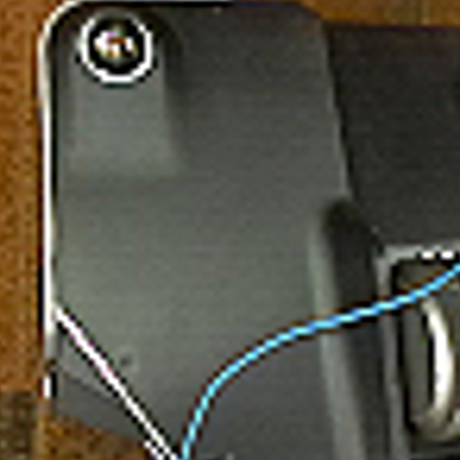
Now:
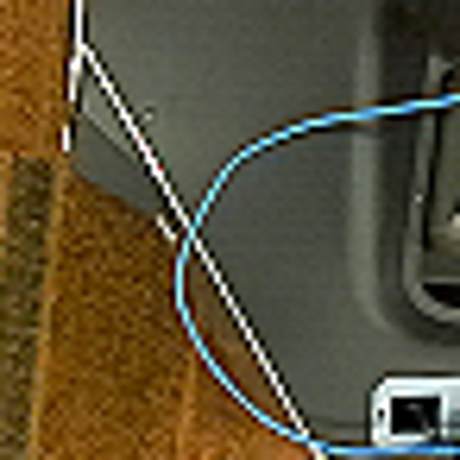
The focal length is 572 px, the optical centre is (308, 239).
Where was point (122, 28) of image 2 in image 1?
[91, 287]
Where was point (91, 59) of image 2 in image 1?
[65, 322]
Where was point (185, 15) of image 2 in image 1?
[148, 262]
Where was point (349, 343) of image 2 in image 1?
out of view
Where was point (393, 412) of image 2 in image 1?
out of view
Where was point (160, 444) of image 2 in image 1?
out of view
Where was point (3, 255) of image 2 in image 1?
out of view
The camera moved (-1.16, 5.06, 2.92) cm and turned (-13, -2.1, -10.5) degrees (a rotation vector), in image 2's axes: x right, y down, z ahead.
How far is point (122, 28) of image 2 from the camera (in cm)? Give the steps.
In image 1: (91, 287)
Lens distortion: small
With the camera's turn undone = (91, 287) rotated by (13, 2.1, 10.5) degrees = (119, 119)
Parallax in y = 119 - 28 = 91 px
Pixels from centre = 119 - 239 = -120 px
Depth = (focal length × move down - pixels from centre × move ahead) / parallax = (572 × 5.06 - (-120) × 2.92) / 91 = (2894.32 - (-350.4)) / 91 = 3244.72 / 91 = 35.7 cm
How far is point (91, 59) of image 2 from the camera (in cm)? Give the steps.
In image 1: (65, 322)
Lens distortion: small
With the camera's turn undone = (65, 322) rotated by (13, 2.1, 10.5) degrees = (90, 149)
Parallax in y = 149 - 59 = 90 px
Pixels from centre = 149 - 239 = -90 px
Depth = (focal length × move down - pixels from centre × move ahead) / parallax = (572 × 5.06 - (-90) × 2.92) / 90 = (2894.32 - (-262.8)) / 90 = 3157.12 / 90 = 35.1 cm
